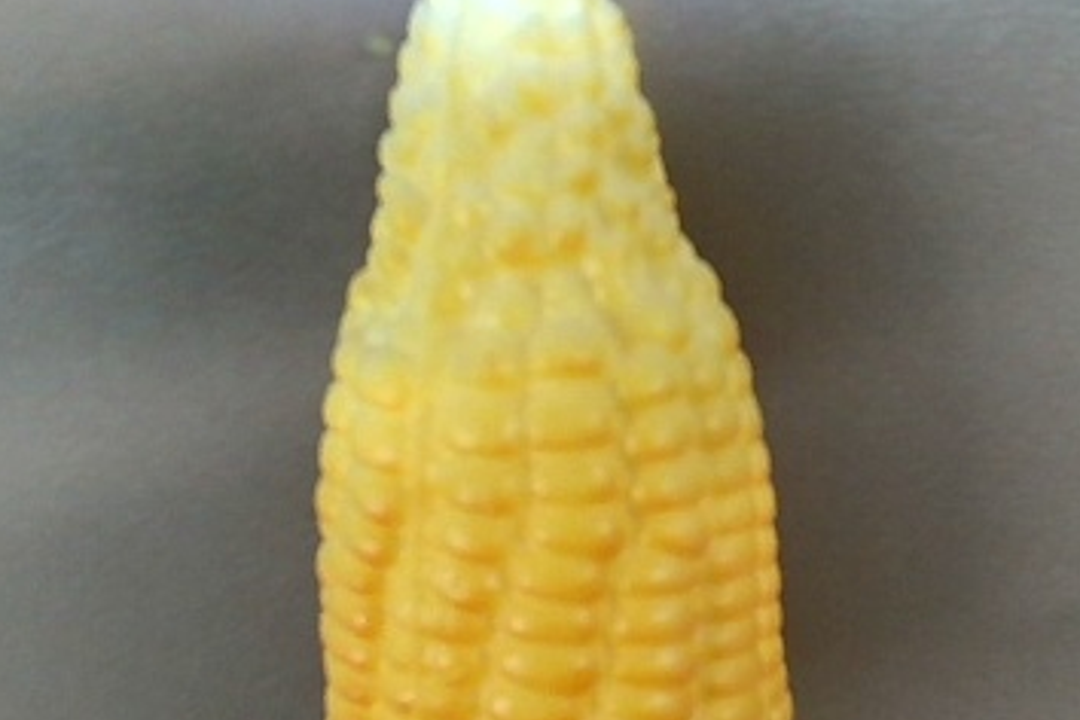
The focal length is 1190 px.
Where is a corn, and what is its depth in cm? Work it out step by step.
Location: (559, 706)
Edge pixels: (318, 571), (772, 539)
Size in pixels = sqrt((772 - 318)^2 + (571 - 539)^2) = 455 px
Actual size: about 4.0 cm
Distance from the camera = focal length * actual size / size in pixels = 1190 * 4.0 / 455 = 10.5 cm
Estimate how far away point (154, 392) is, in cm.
13.3
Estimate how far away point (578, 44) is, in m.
0.098
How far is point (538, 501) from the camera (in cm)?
9.5
